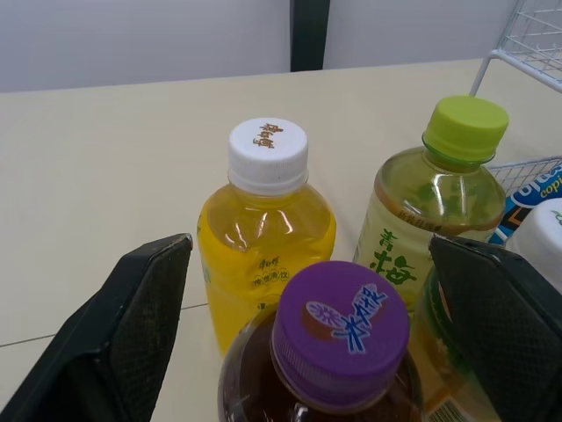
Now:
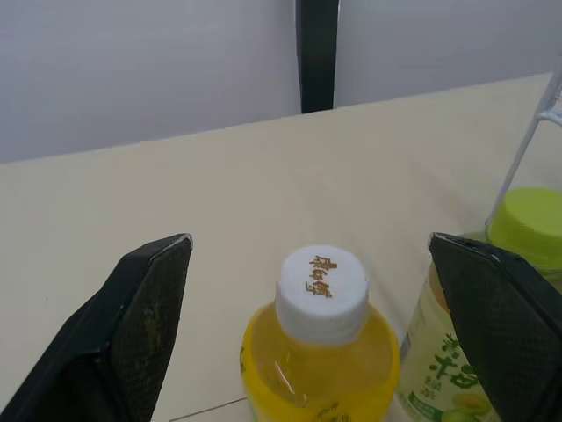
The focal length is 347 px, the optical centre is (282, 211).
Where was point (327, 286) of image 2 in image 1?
[271, 141]
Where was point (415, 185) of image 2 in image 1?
[389, 139]
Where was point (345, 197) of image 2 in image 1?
[321, 144]
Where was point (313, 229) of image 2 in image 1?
hidden
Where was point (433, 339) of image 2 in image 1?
[374, 238]
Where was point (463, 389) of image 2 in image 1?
[396, 284]
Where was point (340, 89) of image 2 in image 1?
[330, 51]
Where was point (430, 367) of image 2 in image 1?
[370, 265]
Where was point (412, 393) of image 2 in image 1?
hidden
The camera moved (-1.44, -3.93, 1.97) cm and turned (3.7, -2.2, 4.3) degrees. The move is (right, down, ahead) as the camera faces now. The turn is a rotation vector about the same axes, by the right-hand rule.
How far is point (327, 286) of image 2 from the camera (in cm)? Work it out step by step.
Match in image 1: (271, 141)
Lens distortion: small
Corrected for the turn = (271, 141) rotated by (-3.7, 2.2, -4.3) degrees = (280, 165)
Disparity in y = 165 - 286 = -121 px
Pixels from centre = 165 - 211 = -46 px
Depth = (focal length * move down - pixels from centre * move ahead) / disparity = (347 * (-3.93) - (-46) * 1.97) / (-121) = (-1363.71 - (-90.62)) / (-121) = -1273.09 / (-121) = 10.5 cm
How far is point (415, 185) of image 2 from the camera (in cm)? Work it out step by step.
Match in image 1: (389, 139)
Lens distortion: small
Corrected for the turn = (389, 139) rotated by (-3.7, 2.2, -4.3) degrees = (397, 153)
Disparity in y = 153 - 185 = -32 px
Pixels from centre = 153 - 211 = -58 px
Depth = (focal length * move down - pixels from centre * move ahead) / disparity = (347 * (-3.93) - (-58) * 1.97) / (-32) = (-1363.71 - (-114.26)) / (-32) = -1249.45 / (-32) = 39.0 cm
